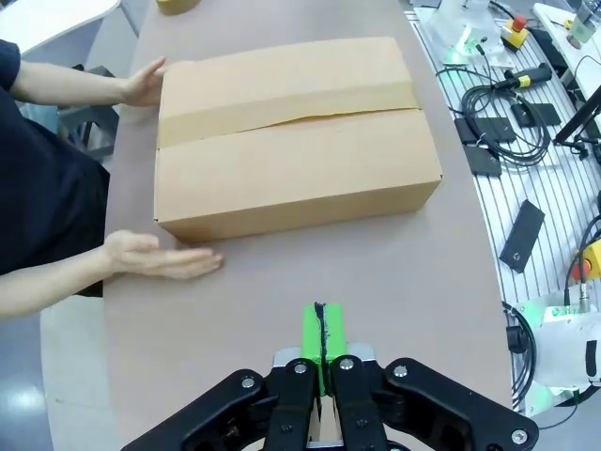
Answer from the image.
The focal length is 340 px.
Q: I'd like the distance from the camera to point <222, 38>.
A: 604 mm
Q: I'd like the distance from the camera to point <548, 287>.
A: 559 mm
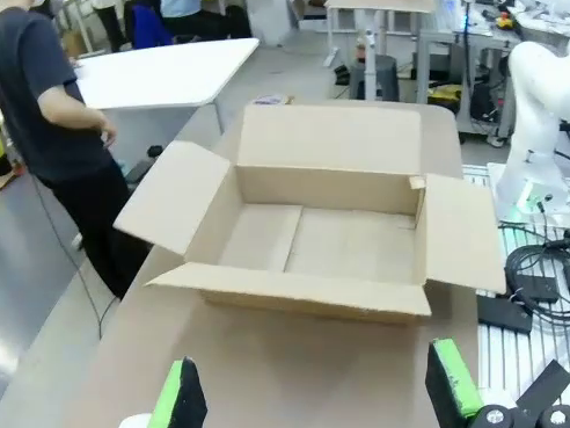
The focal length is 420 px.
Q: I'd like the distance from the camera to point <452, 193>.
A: 662 mm
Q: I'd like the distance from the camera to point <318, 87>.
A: 3248 mm
